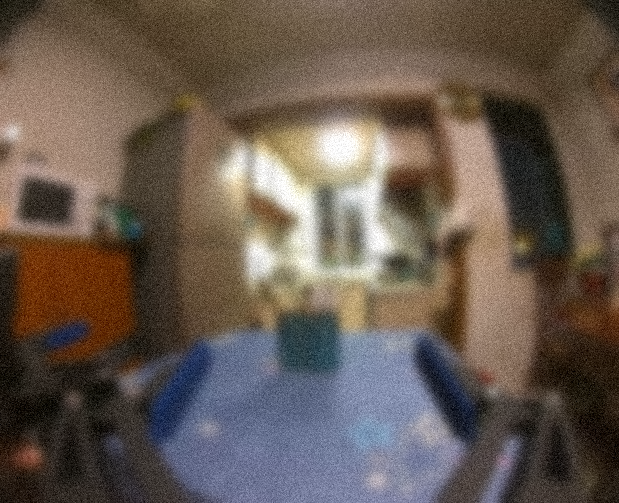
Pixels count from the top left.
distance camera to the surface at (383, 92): 1.49 metres
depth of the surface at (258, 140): 2.28 metres
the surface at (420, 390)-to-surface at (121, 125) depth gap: 0.76 metres
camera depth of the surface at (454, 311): 1.39 metres
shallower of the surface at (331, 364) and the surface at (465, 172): The surface at (331, 364)
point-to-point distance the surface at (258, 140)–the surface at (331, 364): 2.27 metres
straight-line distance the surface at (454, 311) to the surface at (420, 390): 1.24 metres
